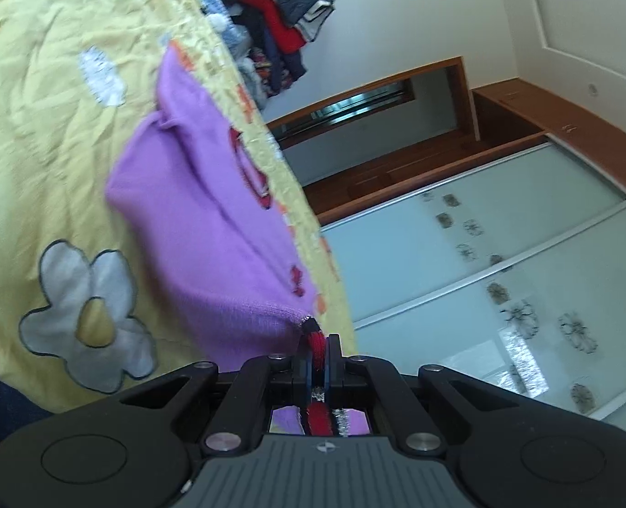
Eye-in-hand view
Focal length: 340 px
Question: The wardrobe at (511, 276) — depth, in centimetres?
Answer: Close to 125.6 centimetres.

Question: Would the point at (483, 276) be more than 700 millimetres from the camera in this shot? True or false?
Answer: True.

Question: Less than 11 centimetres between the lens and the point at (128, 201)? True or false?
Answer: False.

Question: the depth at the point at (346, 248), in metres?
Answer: It's roughly 1.865 metres from the lens.

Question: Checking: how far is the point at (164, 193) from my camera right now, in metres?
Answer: Depth: 0.273 metres.

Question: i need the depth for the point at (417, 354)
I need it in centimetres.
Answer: Estimated at 122.5 centimetres.

